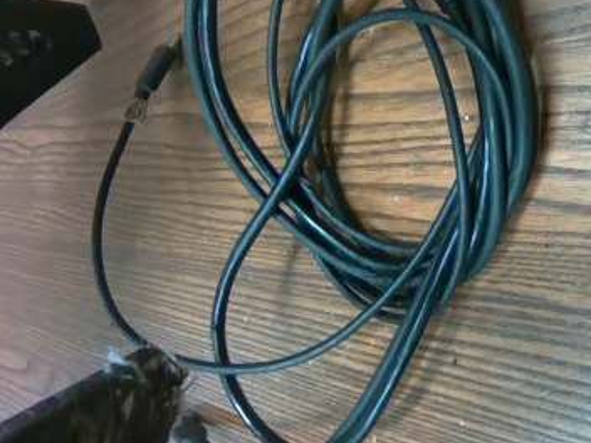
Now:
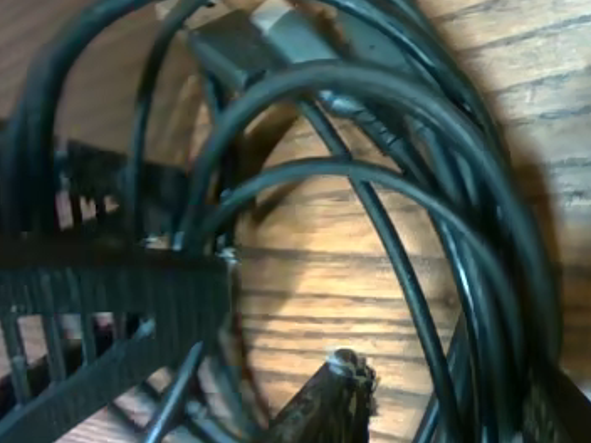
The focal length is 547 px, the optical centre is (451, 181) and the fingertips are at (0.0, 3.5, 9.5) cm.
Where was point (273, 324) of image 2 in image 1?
[350, 148]
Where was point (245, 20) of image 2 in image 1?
out of view
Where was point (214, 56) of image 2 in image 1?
out of view
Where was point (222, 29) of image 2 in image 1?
out of view
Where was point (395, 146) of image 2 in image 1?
[450, 6]
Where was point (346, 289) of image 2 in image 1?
[399, 117]
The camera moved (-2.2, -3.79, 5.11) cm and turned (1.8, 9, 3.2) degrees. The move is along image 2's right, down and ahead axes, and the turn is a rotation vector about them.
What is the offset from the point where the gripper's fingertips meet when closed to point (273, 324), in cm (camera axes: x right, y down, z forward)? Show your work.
Match in image 1: (350, 148)
Lens distortion: small
Corrected for the turn = (350, 148) rotated by (-1.8, -9, -3.2) degrees = (257, 173)
Shift in y = 173 - 324 = -151 px
Pixels from centre = 173 - 181 = -8 px
Depth = (focal length * move down - pixels from centre * move ahead) / shift = (547 * (-3.79) - (-8) * 5.11) / (-151) = (-2073.13 - (-40.88)) / (-151) = -2032.25 / (-151) = 13.5 cm
Right of the camera = (x - centre x) * depth / focal length = (273 - 451) * 13.5 / 547 = -4.4 cm
Down from the camera = (y - centre y) * depth / focal length = (324 - 181) * 13.5 / 547 = 3.5 cm
From the fingertips = (right, down, depth) - fingertips = (-4.4, 3.5, 13.5) - (0.0, 3.5, 9.5) = (-4.4, 0.0, 4.0) cm
Between the fingers? no
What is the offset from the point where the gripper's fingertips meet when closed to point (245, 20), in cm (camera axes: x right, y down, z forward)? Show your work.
Match in image 1: out of view, so can't triangulate
Estimated depth ~ 11.6 cm
Right of the camera = (x - centre x) * depth / focal length = (245 - 451) * 11.6 / 547 = -4.4 cm
Down from the camera = (y - centre y) * depth / focal length = (20 - 181) * 11.6 / 547 = -3.4 cm
From the fingertips = (right, down, depth) - fingertips = (-4.4, -3.4, 11.6) - (0.0, 3.5, 9.5) = (-4.4, -6.9, 2.1) cm
Between the fingers? no
